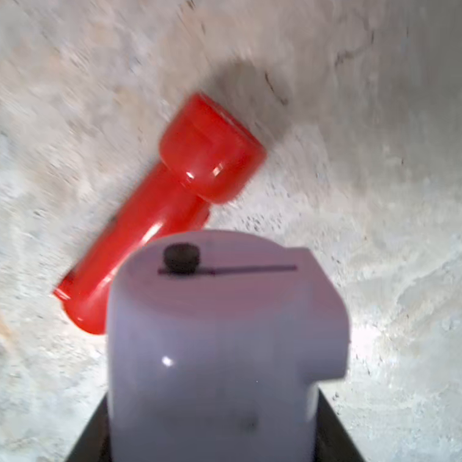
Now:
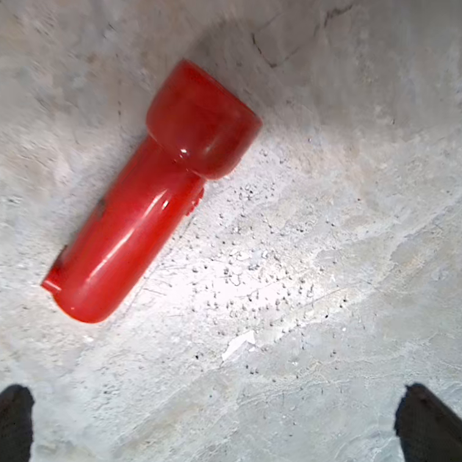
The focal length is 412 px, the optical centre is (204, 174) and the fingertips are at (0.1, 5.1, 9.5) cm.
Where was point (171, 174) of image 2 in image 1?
[176, 196]
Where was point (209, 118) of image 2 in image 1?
[214, 145]
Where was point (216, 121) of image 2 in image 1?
[220, 148]
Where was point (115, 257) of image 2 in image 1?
[119, 272]
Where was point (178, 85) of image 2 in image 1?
[189, 114]
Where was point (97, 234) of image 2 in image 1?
[106, 249]
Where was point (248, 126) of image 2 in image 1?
[252, 155]
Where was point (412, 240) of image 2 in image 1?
[421, 285]
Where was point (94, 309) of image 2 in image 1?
[98, 322]
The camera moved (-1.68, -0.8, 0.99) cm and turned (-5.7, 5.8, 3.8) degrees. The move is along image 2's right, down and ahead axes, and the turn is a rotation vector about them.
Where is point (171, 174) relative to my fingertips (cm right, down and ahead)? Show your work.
In image 1: (176, 196)
Lens distortion: small
Corrected for the turn = (176, 196) rotated by (5.7, -5.8, -3.8) degrees = (134, 158)
Shift in x = 134 - 171 = -37 px
Pixels from centre = 134 - 204 = -70 px
Depth = (focal length * move right - pixels from centre * move ahead) / shift = (412 * (-1.68) - (-70) * 0.99) / (-37) = (-692.16 - (-69.3)) / (-37) = -622.86 / (-37) = 16.8 cm
Right of the camera = (x - centre x) * depth / focal length = (171 - 204) * 16.8 / 412 = -1.3 cm
Down from the camera = (y - centre y) * depth / focal length = (174 - 174) * 16.8 / 412 = 0.0 cm
From the fingertips = (right, down, depth) - fingertips = (-1.3, 0.0, 16.8) - (0.1, 5.1, 9.5) = (-1.4, -5.1, 7.3) cm
Between the fingers? no
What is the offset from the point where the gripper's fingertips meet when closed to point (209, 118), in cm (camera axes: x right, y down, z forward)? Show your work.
In image 1: (214, 145)
Lens distortion: small
Corrected for the turn = (214, 145) rotated by (5.7, -5.8, -3.8) degrees = (169, 104)
Shift in x = 169 - 209 = -40 px
Pixels from centre = 169 - 204 = -35 px
Depth = (focal length * move right - pixels from centre * move ahead) / shift = (412 * (-1.68) - (-35) * 0.99) / (-40) = (-692.16 - (-34.65)) / (-40) = -657.51 / (-40) = 16.4 cm
Right of the camera = (x - centre x) * depth / focal length = (209 - 204) * 16.4 / 412 = 0.2 cm
Down from the camera = (y - centre y) * depth / focal length = (118 - 174) * 16.4 / 412 = -2.2 cm
From the fingertips = (right, down, depth) - fingertips = (0.2, -2.2, 16.4) - (0.1, 5.1, 9.5) = (0.1, -7.3, 6.9) cm
Between the fingers? no
